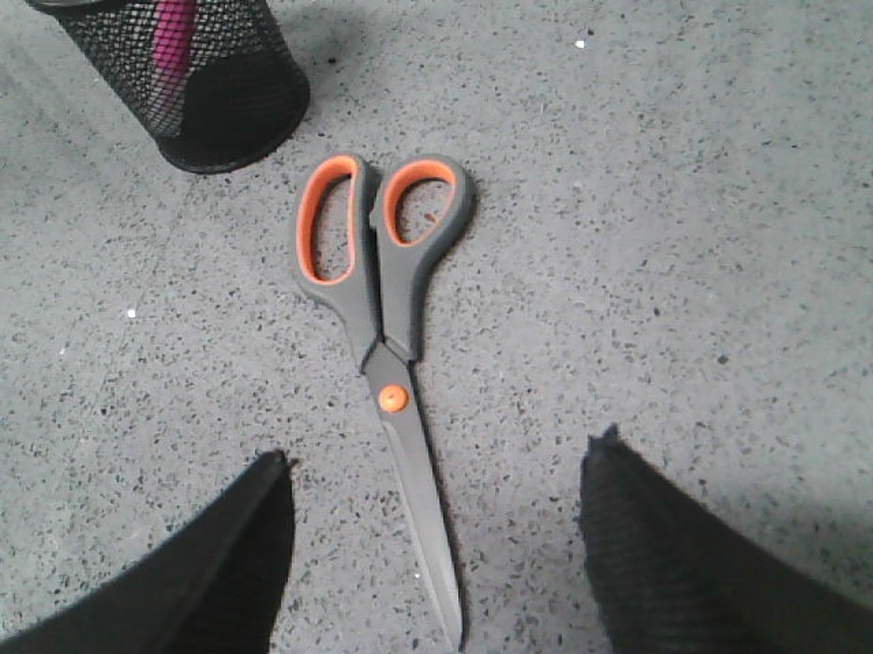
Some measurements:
left or right to line up w/ the scissors at (381, 327)?
Answer:
Left.
left or right to line up w/ the bin at (205, 83)?
Answer:
Left.
How far in front of the tool tip does the scissors at (381, 327) sit along the tool axis, ignoring sideways offset?
Answer:
136 millimeters.
